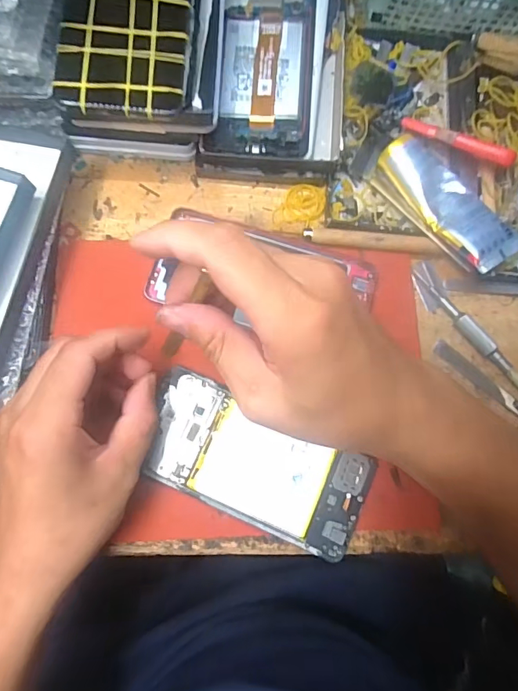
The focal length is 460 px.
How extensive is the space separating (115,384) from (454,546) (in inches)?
9.64

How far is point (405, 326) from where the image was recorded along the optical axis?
0.33 metres

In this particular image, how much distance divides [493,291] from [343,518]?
0.642ft

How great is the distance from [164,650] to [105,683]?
5.2 cm

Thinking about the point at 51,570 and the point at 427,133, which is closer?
the point at 51,570

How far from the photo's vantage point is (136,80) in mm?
268

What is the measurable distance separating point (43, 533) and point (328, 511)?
6.52 inches

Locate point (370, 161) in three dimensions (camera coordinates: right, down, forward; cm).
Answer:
(8.5, -14.0, 34.4)

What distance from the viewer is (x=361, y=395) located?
19.6 cm

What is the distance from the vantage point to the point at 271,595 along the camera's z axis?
0.43 metres

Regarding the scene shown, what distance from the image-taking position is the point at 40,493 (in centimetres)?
22.2

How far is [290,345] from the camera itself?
0.18 m

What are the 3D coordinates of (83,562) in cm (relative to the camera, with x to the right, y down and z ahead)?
(-9.2, 11.3, 24.0)

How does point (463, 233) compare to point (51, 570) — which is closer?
point (51, 570)

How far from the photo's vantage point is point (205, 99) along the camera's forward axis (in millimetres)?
282

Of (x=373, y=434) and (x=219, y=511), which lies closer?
(x=373, y=434)

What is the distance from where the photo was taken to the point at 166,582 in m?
0.41

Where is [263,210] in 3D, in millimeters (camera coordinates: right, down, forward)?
(3, -102, 344)

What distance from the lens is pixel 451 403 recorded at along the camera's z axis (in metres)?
0.23

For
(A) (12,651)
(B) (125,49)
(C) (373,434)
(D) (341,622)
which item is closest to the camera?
(C) (373,434)

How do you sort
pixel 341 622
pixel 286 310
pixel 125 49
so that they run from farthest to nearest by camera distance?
pixel 341 622 → pixel 125 49 → pixel 286 310

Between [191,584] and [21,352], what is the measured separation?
26.7 centimetres

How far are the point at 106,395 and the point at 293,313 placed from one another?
157 millimetres
